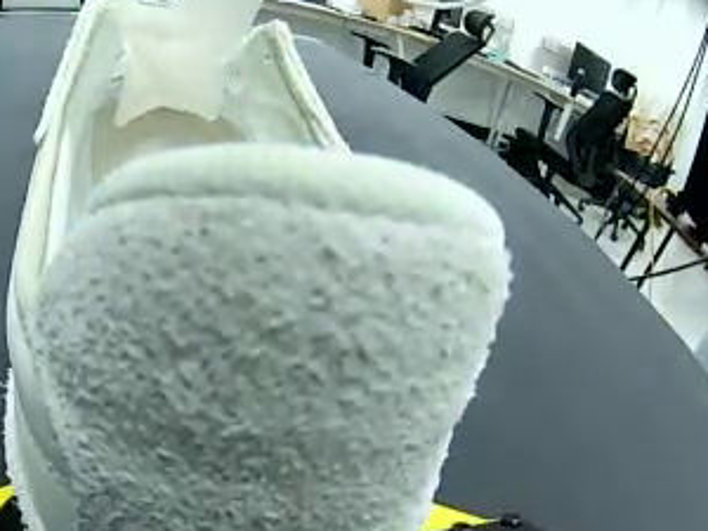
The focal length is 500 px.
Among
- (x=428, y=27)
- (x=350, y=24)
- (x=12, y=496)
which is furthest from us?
(x=428, y=27)

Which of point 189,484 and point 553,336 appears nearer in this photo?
point 189,484

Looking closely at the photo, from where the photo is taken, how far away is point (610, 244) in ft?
10.907

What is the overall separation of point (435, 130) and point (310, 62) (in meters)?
0.260

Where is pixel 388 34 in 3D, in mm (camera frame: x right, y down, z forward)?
(299, -1442, 2933)

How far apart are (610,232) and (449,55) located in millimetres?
2155

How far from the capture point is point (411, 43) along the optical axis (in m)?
2.986

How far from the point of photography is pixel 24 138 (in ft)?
0.882

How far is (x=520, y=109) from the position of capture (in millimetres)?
4170

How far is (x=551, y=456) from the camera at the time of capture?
193mm

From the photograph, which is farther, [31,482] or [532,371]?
[532,371]

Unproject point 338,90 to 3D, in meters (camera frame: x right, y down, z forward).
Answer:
(-0.009, -0.214, 0.594)

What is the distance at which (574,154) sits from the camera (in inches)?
113.86

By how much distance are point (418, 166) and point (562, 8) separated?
4486 millimetres

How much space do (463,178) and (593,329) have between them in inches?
7.73

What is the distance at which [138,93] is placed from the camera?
13.7cm

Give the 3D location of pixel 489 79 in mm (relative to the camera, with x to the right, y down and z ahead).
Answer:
(1248, -1565, 3989)

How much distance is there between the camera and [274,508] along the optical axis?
5.5 centimetres

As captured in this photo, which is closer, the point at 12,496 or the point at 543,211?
the point at 12,496

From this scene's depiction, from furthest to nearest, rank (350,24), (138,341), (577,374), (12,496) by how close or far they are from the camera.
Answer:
(350,24) > (577,374) > (12,496) > (138,341)

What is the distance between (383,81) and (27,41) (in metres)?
0.522

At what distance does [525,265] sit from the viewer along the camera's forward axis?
339 millimetres

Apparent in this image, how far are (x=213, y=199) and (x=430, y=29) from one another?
3.541m
